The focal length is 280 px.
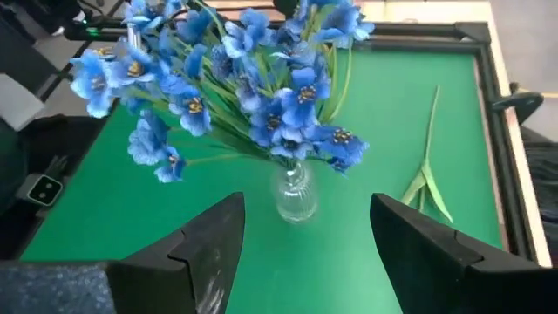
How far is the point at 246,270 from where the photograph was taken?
1.348ft

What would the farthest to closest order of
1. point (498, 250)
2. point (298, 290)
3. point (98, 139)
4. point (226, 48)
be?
point (98, 139) → point (298, 290) → point (226, 48) → point (498, 250)

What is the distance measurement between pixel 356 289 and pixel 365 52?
48.8 cm

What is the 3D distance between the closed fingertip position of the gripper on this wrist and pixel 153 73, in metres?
0.109

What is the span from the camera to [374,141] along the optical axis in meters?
0.504

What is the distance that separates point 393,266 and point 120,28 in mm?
901

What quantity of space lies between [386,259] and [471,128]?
50.8cm

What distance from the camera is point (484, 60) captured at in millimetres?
538

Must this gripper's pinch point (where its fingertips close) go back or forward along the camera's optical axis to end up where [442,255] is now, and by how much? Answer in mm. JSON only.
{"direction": "back", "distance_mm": 44}

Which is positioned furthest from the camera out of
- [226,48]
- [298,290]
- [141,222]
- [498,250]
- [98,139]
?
[98,139]

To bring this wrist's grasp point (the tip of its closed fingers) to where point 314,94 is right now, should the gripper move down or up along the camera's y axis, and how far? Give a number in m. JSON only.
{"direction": "up", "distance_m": 0.055}

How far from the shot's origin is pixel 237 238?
9.3cm

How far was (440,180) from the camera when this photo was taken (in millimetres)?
450

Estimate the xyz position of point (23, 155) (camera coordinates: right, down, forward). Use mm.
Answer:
(-517, -6, 561)

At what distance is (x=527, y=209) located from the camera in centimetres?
39.3

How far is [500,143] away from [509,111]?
0.072 m

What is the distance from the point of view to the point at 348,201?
0.451m

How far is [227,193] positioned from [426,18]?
0.588 meters

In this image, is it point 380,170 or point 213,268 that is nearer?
point 213,268

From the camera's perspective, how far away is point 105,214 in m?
0.480

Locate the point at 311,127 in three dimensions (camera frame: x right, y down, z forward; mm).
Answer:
(18, -19, 175)

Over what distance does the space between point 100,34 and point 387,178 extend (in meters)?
0.803

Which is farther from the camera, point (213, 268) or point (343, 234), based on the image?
point (343, 234)

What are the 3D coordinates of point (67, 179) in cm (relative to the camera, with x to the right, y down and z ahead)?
(-40.0, 3.8, 52.2)

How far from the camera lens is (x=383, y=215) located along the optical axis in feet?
0.308

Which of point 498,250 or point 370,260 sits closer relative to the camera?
point 498,250

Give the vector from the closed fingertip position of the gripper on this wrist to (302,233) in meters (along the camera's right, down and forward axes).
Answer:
(0.020, 0.095, 0.322)
